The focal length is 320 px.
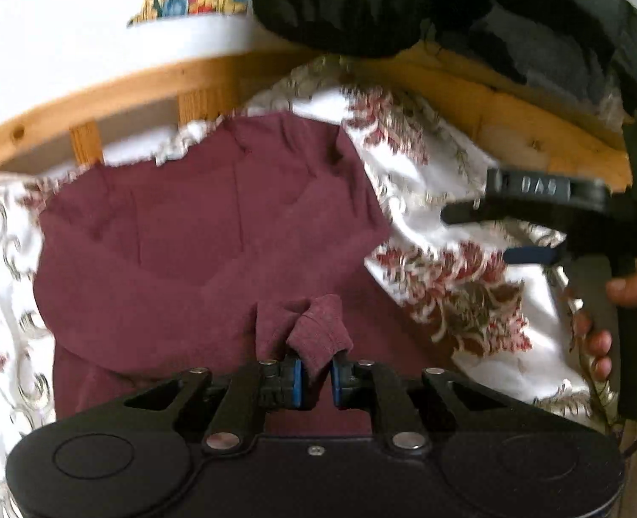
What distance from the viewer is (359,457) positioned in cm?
5.3

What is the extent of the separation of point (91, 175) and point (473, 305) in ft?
1.752

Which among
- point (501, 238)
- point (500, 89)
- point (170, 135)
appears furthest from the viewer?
point (170, 135)

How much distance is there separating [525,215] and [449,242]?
7.26 inches

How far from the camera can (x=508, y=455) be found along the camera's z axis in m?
0.046

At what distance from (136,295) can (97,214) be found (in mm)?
131

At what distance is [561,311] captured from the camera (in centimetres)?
27.1

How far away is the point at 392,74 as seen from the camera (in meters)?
0.535

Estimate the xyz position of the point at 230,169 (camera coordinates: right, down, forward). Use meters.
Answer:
(-0.115, -0.119, 0.393)

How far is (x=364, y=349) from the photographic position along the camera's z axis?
269 millimetres

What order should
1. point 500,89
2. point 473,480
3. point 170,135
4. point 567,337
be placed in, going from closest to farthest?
point 473,480 → point 567,337 → point 500,89 → point 170,135

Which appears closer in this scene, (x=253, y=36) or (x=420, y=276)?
(x=420, y=276)

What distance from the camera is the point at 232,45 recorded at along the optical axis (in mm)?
507

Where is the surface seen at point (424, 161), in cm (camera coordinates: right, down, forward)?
(16.4, -15.1, 45.5)

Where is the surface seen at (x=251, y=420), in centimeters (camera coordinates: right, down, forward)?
(-1.6, 3.8, 6.6)

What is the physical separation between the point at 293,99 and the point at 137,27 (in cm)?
32.4

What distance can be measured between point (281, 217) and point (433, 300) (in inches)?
7.55

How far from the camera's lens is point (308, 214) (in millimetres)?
360

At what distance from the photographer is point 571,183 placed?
5.37 inches

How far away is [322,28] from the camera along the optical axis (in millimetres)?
317

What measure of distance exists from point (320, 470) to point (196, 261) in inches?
11.45

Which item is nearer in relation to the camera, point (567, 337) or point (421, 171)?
point (567, 337)

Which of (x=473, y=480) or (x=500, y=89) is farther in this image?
(x=500, y=89)
